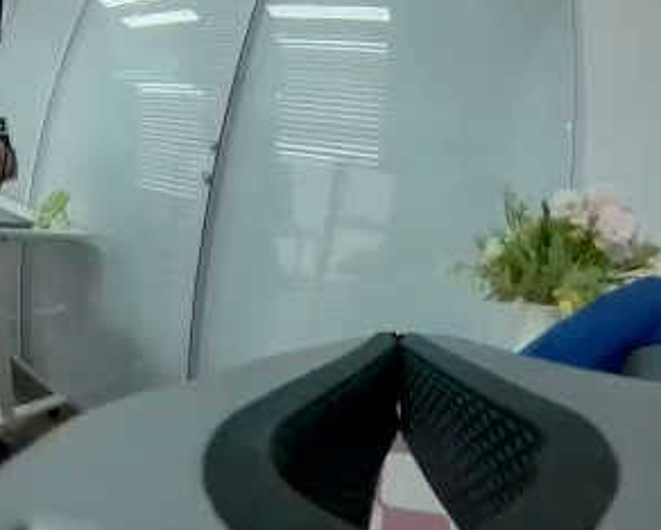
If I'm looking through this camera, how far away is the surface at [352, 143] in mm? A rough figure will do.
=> 903 millimetres
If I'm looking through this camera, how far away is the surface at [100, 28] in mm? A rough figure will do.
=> 1166 millimetres
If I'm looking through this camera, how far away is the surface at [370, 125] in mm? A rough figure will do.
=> 883 millimetres
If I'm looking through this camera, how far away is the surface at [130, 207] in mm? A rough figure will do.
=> 1160 millimetres
